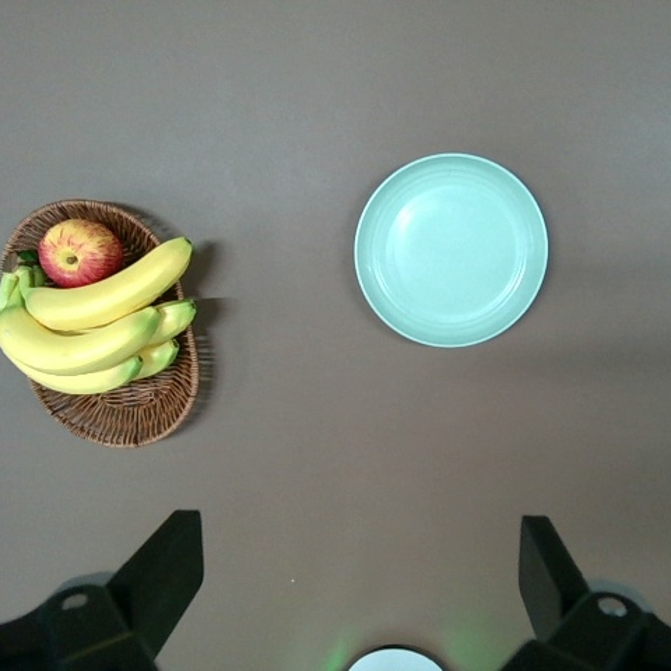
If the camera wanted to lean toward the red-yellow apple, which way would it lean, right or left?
Left.
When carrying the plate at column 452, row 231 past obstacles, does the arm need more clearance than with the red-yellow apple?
Yes.
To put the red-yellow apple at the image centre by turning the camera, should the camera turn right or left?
Left.
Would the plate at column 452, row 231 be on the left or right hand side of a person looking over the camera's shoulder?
Right.
